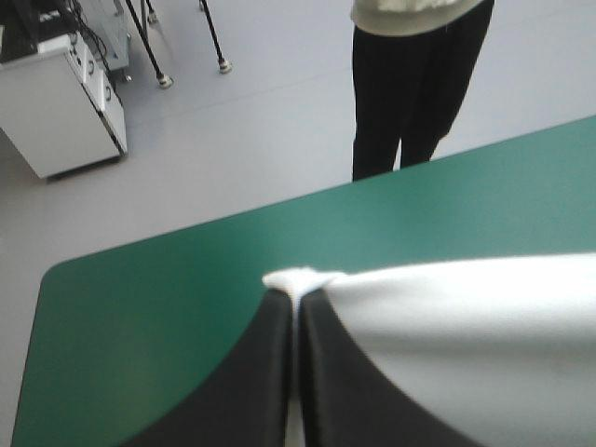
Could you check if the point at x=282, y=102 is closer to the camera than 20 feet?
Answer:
yes
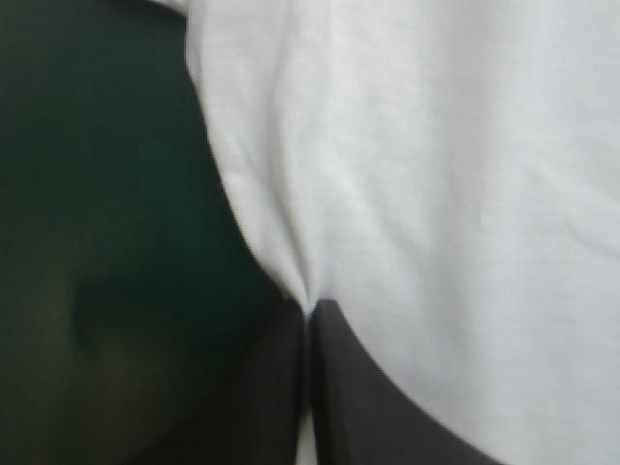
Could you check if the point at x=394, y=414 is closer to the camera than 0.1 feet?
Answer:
no
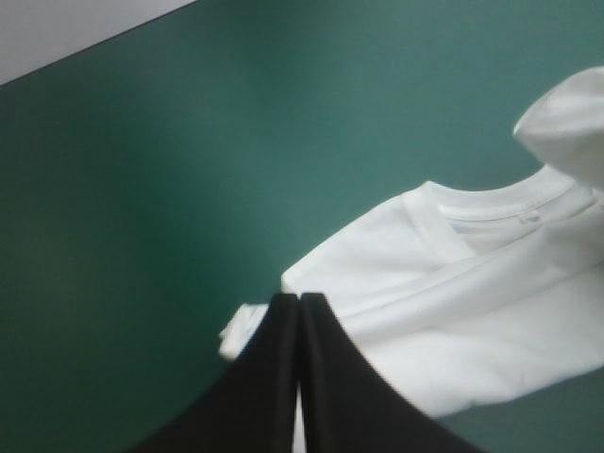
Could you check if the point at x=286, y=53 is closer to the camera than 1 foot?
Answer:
no
